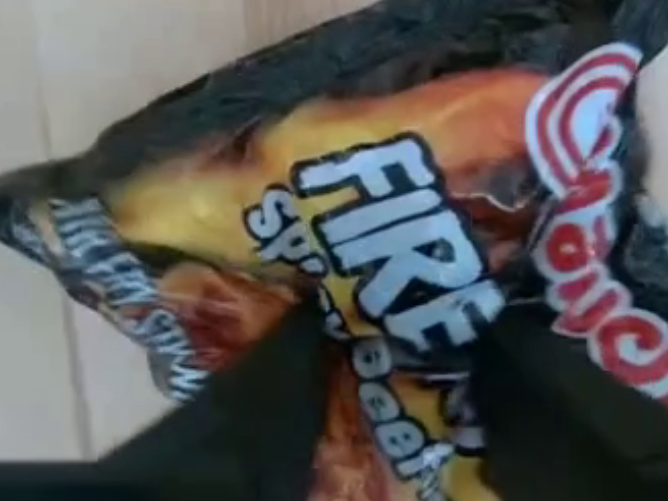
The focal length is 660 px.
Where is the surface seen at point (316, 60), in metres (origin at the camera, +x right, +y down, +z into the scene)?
(-0.003, -0.030, 0.102)

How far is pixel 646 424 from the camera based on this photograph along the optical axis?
7.1cm

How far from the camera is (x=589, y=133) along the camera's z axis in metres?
0.094

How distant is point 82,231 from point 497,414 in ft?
0.224

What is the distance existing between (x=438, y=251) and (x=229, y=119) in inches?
1.49

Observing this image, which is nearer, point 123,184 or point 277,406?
point 277,406

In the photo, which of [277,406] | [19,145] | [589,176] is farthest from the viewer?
[19,145]

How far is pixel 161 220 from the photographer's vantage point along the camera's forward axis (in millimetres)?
100

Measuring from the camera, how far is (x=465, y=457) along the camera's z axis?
0.324 feet

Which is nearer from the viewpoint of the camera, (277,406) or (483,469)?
(277,406)

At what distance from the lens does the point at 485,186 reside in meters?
0.093

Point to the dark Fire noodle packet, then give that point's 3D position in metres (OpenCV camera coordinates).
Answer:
[447, 275], at (0.016, 0.004, 0.094)

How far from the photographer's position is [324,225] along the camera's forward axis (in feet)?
0.313

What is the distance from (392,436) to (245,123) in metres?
0.052

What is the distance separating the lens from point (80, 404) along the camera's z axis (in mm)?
145

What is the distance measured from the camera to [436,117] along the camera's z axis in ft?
0.304

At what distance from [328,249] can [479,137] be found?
2.7 cm

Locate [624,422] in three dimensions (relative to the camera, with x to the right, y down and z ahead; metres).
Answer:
(0.032, 0.019, 0.072)
